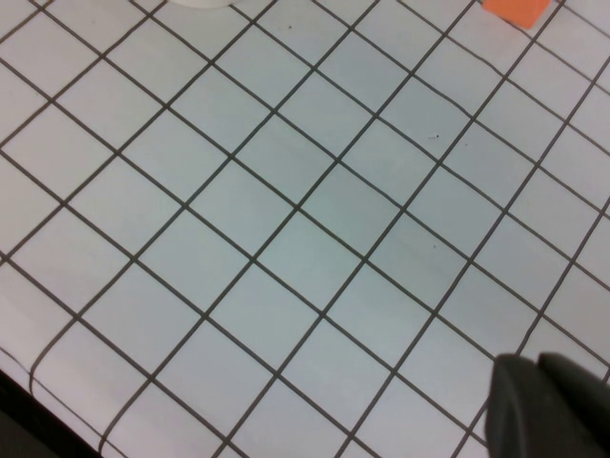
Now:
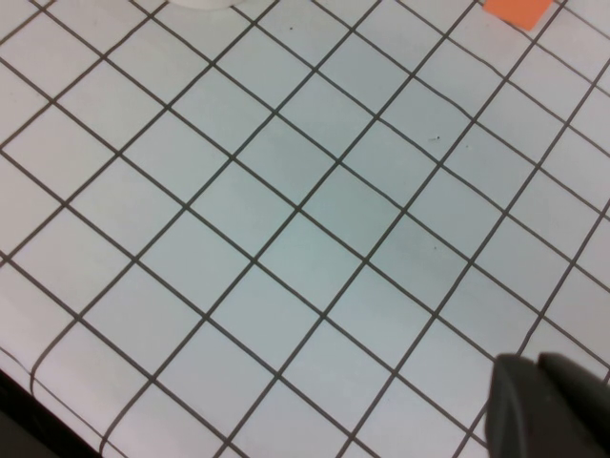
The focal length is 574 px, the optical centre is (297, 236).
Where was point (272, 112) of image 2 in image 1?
[271, 111]
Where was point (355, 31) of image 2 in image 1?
[354, 29]
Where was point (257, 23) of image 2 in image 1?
[256, 22]
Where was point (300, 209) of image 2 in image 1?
[299, 208]
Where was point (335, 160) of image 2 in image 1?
[335, 159]
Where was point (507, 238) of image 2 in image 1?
[506, 236]
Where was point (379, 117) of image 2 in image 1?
[379, 116]
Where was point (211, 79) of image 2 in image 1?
[209, 78]
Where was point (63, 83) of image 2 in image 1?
[62, 82]
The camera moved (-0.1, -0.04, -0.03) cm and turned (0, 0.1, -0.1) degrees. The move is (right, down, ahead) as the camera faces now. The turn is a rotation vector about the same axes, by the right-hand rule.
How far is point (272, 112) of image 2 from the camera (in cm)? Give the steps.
In image 1: (271, 111)
Lens distortion: small
With the camera's turn undone = (271, 111) rotated by (0, -0.1, 0.1) degrees = (270, 111)
Parallax in x = 270 − 272 = -2 px, too small to triangulate
Depth by eye ≈ 34.4 cm
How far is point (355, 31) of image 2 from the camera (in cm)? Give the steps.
In image 1: (354, 29)
Lens distortion: small
With the camera's turn undone = (354, 29) rotated by (0, -0.1, 0.1) degrees = (353, 29)
Parallax in x = 353 − 355 = -2 px, too small to triangulate
Depth by eye ≈ 37.1 cm
